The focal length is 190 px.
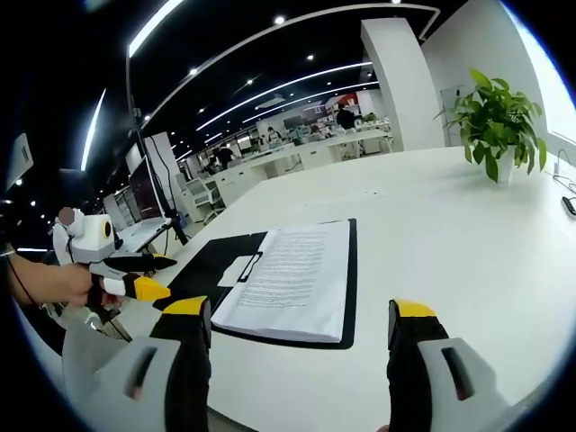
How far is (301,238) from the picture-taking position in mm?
434

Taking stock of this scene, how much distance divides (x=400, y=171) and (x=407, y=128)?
214.9 centimetres

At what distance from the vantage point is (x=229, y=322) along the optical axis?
26.2 cm

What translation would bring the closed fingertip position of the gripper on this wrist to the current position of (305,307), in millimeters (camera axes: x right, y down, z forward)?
(11, 64, 127)

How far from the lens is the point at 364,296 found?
9.74 inches

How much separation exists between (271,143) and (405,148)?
166.84 inches

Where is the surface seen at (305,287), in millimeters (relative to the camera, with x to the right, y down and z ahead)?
(17, 109, 292)

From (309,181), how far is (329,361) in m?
0.804

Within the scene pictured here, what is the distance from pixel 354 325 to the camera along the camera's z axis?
0.690ft

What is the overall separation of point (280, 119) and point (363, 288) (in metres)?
6.249

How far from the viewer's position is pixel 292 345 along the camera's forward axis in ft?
0.694

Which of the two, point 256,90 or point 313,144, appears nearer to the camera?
point 313,144

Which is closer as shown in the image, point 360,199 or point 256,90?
point 360,199

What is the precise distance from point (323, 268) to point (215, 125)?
6.314m

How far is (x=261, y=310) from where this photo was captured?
0.269 meters

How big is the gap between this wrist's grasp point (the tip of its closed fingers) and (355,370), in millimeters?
127

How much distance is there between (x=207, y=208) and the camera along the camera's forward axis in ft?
10.743

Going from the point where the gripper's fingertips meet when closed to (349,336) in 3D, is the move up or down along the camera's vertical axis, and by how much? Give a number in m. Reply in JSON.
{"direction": "down", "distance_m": 0.083}

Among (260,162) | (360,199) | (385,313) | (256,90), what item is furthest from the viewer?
(256,90)

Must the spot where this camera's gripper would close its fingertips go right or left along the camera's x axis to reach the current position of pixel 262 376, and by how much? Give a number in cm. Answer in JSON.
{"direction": "left", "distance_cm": 4.5}

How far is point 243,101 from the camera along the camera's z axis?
4.476m

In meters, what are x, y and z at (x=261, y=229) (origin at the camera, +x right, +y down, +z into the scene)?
(-0.103, 0.028, 0.576)

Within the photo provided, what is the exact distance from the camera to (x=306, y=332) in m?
0.210

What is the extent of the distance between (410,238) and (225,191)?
2890 mm

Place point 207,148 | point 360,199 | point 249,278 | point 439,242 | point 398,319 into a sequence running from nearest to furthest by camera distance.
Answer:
point 398,319 → point 439,242 → point 249,278 → point 360,199 → point 207,148

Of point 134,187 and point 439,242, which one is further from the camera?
point 134,187

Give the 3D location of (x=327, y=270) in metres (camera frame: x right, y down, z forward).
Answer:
(0.055, 0.086, 0.314)
